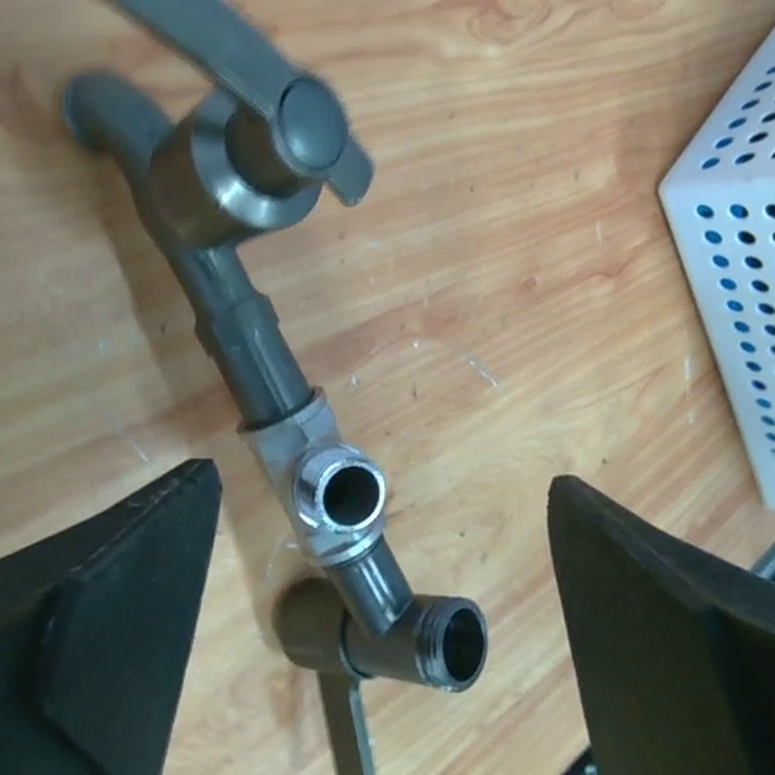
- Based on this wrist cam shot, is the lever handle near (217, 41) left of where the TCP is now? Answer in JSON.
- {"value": true}
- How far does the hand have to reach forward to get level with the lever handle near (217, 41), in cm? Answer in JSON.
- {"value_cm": 3.5}
